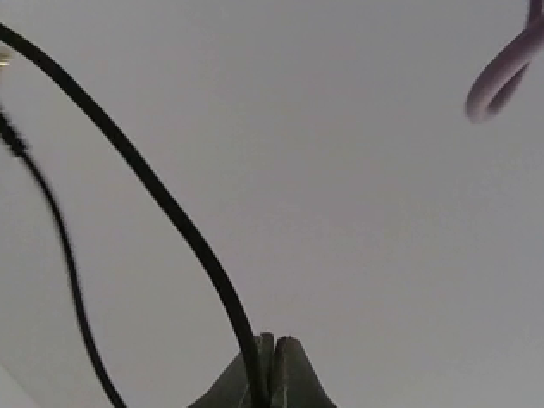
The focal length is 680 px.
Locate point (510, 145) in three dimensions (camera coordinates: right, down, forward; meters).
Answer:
(0.223, -0.054, 0.627)

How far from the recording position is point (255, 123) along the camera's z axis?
0.663 metres

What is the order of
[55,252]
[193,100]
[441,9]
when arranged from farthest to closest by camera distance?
[55,252], [193,100], [441,9]

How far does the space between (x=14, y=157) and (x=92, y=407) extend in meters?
0.291

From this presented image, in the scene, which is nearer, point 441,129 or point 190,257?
point 441,129

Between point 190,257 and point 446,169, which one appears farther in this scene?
point 190,257

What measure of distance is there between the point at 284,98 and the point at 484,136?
19.1 centimetres

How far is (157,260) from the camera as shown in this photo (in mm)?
711

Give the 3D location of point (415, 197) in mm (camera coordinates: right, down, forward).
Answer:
(140, -6, 652)

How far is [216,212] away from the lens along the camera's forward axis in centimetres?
68.9

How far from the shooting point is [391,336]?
0.685 m

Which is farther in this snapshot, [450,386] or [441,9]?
[450,386]

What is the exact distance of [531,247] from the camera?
2.105ft

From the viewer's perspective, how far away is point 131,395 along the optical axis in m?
0.752

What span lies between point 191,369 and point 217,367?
30 millimetres

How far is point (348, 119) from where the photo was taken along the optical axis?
64.7 cm

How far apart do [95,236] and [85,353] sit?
0.138 metres

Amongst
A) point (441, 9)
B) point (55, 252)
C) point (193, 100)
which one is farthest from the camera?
point (55, 252)

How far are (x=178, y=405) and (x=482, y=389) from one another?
0.333 m

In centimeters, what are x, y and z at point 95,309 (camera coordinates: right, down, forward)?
(-19.1, 11.5, 73.5)

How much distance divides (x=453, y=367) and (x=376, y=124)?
0.860ft

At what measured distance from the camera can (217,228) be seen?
2.271 ft

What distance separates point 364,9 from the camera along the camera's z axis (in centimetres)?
62.5
